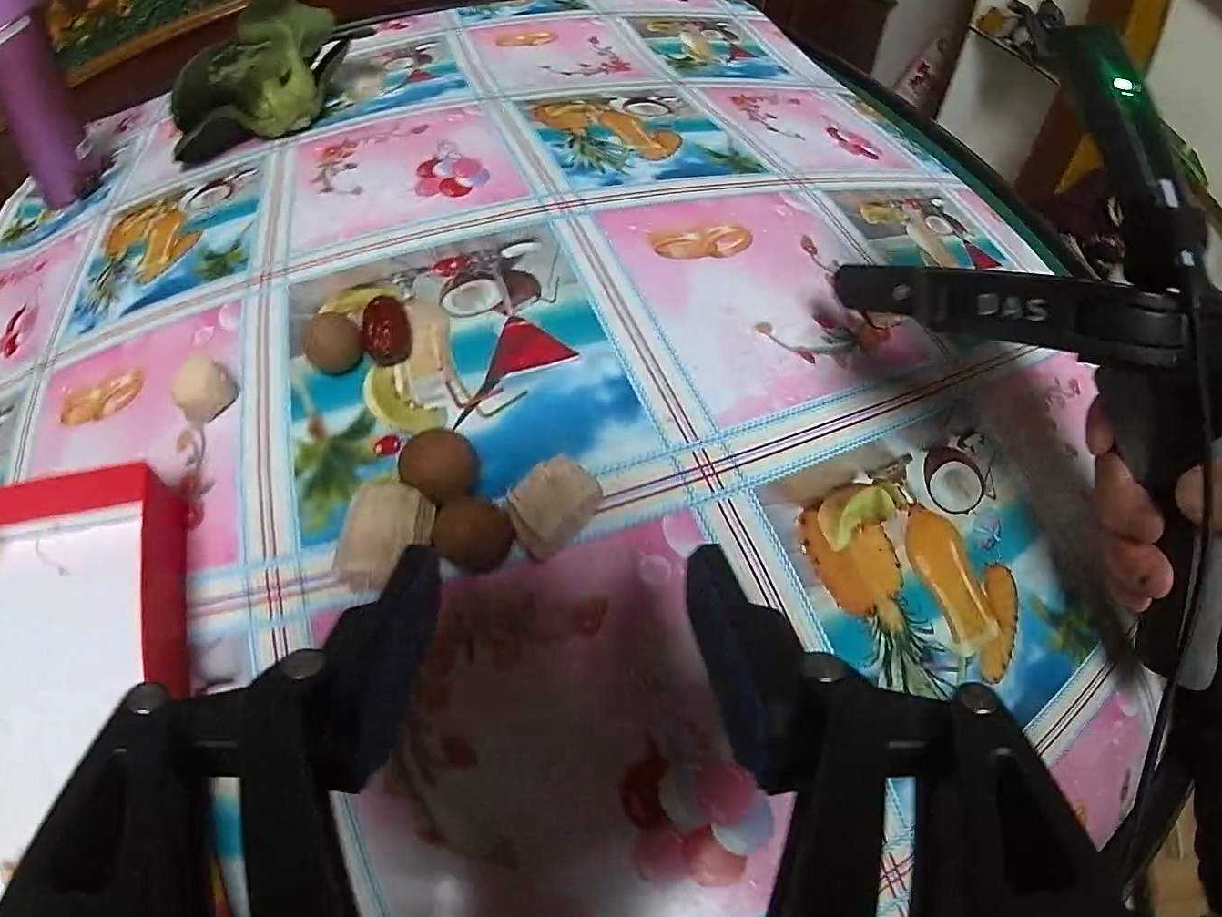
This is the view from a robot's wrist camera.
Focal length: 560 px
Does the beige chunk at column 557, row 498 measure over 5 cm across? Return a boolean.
false
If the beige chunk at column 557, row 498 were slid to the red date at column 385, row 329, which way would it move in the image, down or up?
up
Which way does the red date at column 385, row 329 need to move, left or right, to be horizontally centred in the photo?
right
